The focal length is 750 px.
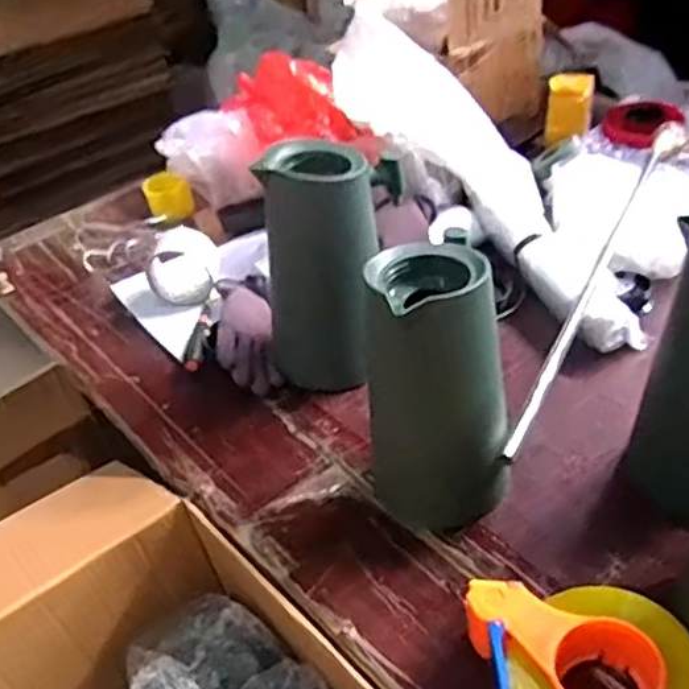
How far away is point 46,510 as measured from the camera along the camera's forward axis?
2.678 ft

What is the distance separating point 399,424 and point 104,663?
376 mm

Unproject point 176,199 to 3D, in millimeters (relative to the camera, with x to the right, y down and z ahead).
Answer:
(-248, -211, 1225)

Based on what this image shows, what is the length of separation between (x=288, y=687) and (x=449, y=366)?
0.32 m

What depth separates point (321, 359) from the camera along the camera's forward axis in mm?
814

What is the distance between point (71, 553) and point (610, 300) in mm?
611

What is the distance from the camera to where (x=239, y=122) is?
1.16 m

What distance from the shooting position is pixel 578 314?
2.673ft

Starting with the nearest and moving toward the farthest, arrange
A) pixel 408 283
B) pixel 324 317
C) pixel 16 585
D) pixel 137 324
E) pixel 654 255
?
1. pixel 408 283
2. pixel 16 585
3. pixel 324 317
4. pixel 654 255
5. pixel 137 324

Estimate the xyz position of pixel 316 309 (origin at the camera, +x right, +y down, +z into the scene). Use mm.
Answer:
(-25, -32, 804)

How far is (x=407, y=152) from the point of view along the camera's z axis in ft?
3.21

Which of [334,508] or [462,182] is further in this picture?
[462,182]

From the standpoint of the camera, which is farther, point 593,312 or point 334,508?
point 593,312

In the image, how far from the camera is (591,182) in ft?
3.36

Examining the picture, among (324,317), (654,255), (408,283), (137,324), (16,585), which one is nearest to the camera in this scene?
(408,283)

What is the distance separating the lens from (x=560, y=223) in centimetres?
97.7

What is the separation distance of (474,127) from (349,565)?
27.94 inches

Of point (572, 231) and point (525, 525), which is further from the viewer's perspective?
point (572, 231)

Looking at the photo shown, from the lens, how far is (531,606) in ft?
1.73

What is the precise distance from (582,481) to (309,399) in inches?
12.32

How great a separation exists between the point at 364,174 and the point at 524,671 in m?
0.49

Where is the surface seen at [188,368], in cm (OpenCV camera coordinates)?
(-17.7, 3.4, 90.5)

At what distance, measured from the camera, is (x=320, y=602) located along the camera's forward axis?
630mm
